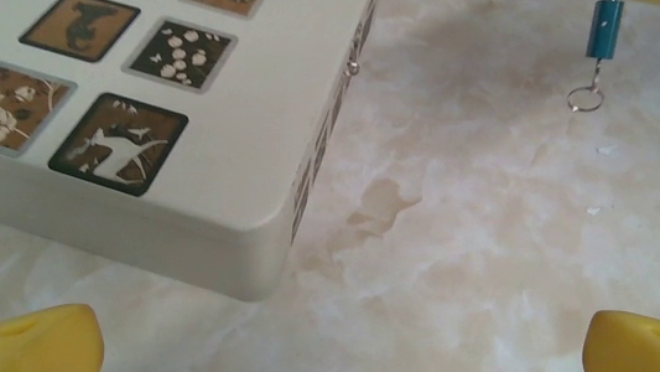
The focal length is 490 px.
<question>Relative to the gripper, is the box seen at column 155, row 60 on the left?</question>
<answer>yes</answer>
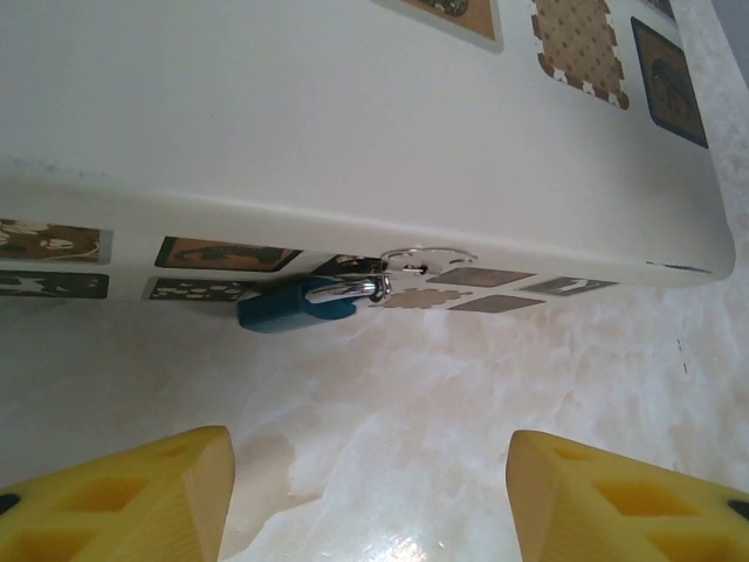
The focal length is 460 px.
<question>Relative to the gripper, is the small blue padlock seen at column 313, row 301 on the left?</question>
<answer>yes</answer>
